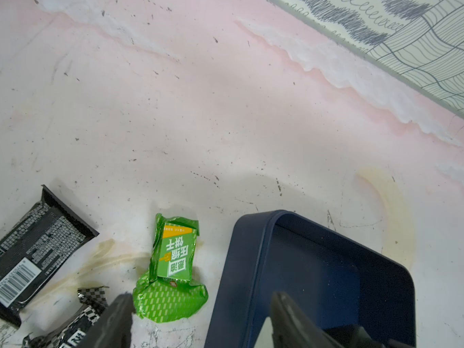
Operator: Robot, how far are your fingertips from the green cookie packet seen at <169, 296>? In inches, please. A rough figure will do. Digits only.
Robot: 4
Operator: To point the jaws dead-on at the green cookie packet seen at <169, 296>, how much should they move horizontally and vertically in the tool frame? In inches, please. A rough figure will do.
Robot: left: 1, down: 3
